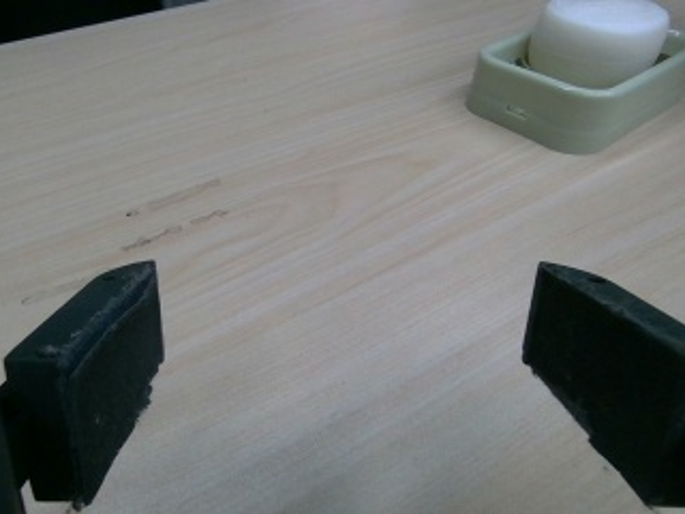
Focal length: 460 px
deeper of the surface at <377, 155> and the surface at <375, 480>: the surface at <377, 155>
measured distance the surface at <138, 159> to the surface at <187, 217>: 66 mm
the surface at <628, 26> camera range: 251 mm
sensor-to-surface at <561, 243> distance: 215 mm
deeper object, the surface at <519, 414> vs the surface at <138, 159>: the surface at <138, 159>
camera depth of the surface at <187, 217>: 222 mm
